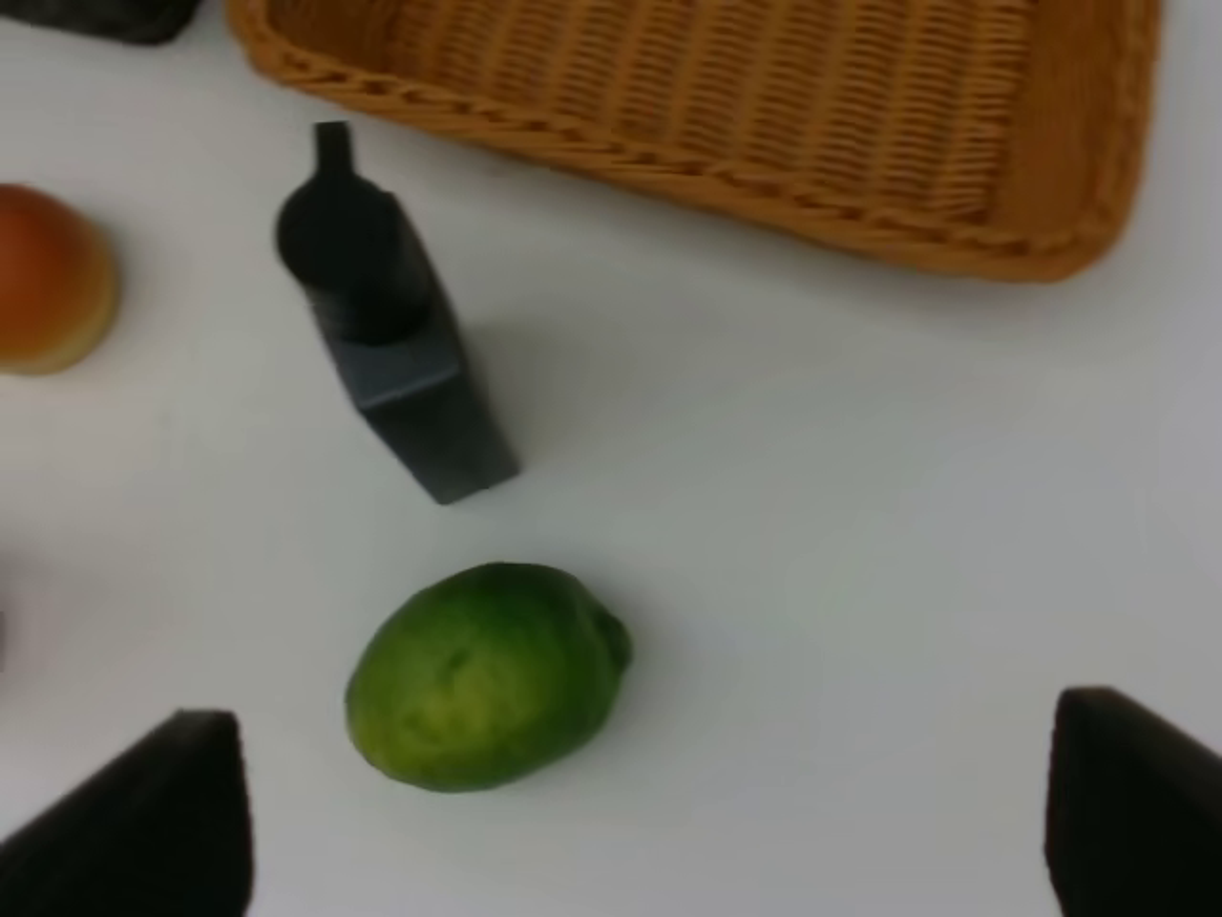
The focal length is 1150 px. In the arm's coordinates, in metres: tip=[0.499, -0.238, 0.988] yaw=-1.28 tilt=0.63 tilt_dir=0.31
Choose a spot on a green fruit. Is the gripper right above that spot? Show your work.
Green fruit: pixel (485, 673)
Spot straight below the gripper: (634, 744)
Error right in the image: about -0.042 m
Error up in the image: about 0.020 m
Image right, in the arm's axes = (cos(yaw), sin(yaw)) = (cos(-1.28), sin(-1.28)) = (0.287, -0.958)
Image up, in the arm's axes = (-sin(yaw), cos(yaw)) = (0.958, 0.287)
Move = error right * image right + error up * image up = -0.042 * (0.287, -0.958) + 0.020 * (0.958, 0.287) = (0.007, 0.046) m
Target = tip + move = (0.499, -0.238) + (0.007, 0.046) = (0.506, -0.192) m
Length of the move = sqrt(0.007^2 + 0.046^2) = 0.047 m
Lined up (within 0.02 m)? 0.047 >= 0.02, so no
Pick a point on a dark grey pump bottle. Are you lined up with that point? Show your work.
Dark grey pump bottle: pixel (382, 323)
Spot straight below the gripper: (634, 744)
Error right in the image: about -0.063 m
Error up in the image: about 0.103 m
Image right, in the arm's axes = (cos(yaw), sin(yaw)) = (cos(-1.28), sin(-1.28)) = (0.287, -0.958)
Image up, in the arm's axes = (-sin(yaw), cos(yaw)) = (0.958, 0.287)
Move = error right * image right + error up * image up = -0.063 * (0.287, -0.958) + 0.103 * (0.958, 0.287) = (0.081, 0.090) m
Target = tip + move = (0.499, -0.238) + (0.081, 0.090) = (0.580, -0.148) m
Length of the move = sqrt(0.081^2 + 0.090^2) = 0.121 m
Lined up (within 0.02 m)? 0.121 >= 0.02, so no
